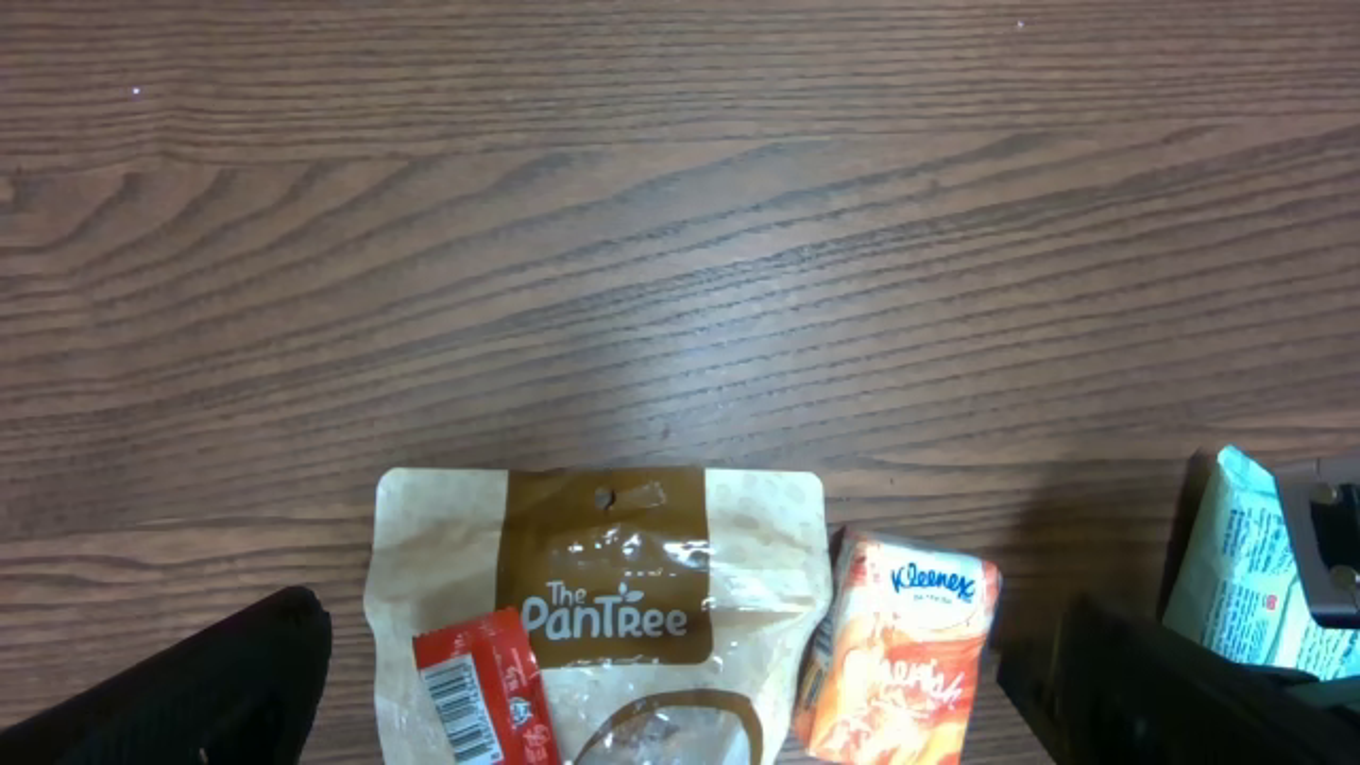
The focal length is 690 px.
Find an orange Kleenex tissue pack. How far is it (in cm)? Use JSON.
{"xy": [899, 651], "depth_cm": 22.3}
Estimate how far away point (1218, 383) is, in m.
0.272
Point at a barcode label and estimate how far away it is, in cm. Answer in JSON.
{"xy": [460, 710], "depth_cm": 20.2}
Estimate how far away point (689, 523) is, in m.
0.235
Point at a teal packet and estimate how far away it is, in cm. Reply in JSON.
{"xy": [1246, 572], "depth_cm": 24.3}
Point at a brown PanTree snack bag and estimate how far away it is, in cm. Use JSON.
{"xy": [602, 591], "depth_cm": 22.4}
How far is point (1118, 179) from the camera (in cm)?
27.2
